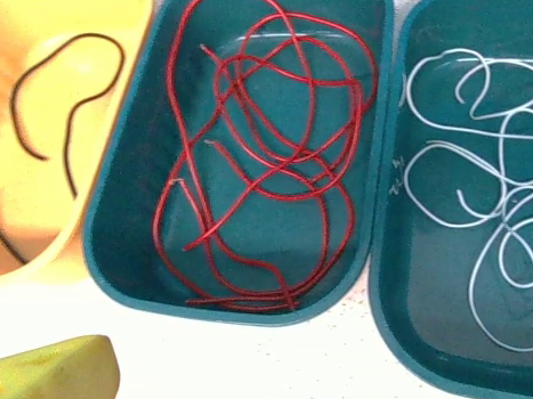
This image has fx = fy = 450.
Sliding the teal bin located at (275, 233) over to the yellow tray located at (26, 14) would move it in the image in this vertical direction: up.
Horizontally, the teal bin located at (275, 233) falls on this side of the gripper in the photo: left
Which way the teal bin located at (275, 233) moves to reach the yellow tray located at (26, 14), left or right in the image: left.
